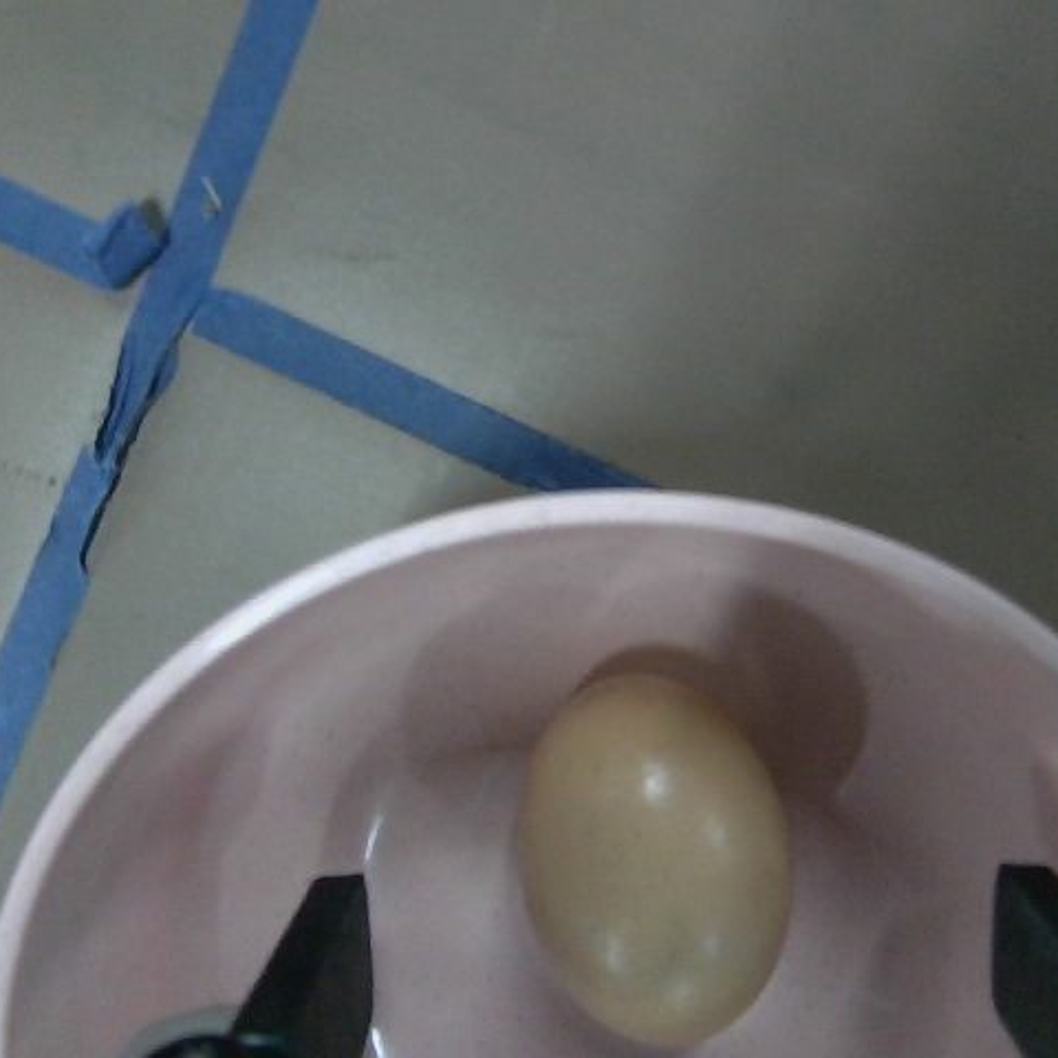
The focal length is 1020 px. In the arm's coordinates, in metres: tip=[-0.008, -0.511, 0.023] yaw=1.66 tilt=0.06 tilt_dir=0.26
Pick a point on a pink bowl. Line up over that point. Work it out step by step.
Pink bowl: pixel (347, 726)
Where the gripper would land: (673, 898)
Offset right in the image ≈ -0.051 m
Offset up in the image ≈ 0.027 m
Image right, in the arm's axes = (cos(yaw), sin(yaw)) = (cos(1.66), sin(1.66)) = (-0.089, 0.996)
Image up, in the arm's axes = (-sin(yaw), cos(yaw)) = (-0.996, -0.089)
Move = offset right × image right + offset up × image up = -0.051 × (-0.089, 0.996) + 0.027 × (-0.996, -0.089) = (-0.022, -0.053) m
New position = tip + move = (-0.008, -0.511) + (-0.022, -0.053) = (-0.030, -0.564) m
Length of the move = √((-0.022)² + (-0.053)²) = 0.057 m
Lined up before moving (within 0.02 m)? 0.057 ≥ 0.02, so no
